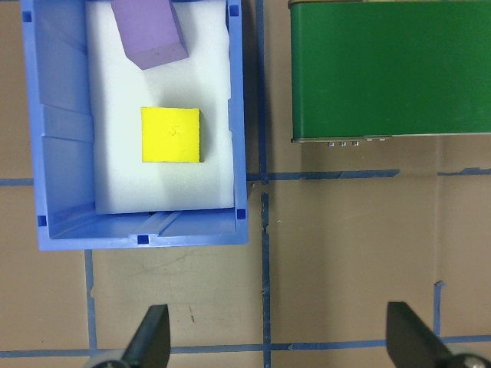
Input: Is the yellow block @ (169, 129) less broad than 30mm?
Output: no
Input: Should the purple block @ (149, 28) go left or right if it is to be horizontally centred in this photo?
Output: right
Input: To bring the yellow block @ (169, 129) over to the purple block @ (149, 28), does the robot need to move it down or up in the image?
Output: up
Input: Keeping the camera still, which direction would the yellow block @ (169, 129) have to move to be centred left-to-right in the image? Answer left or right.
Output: right
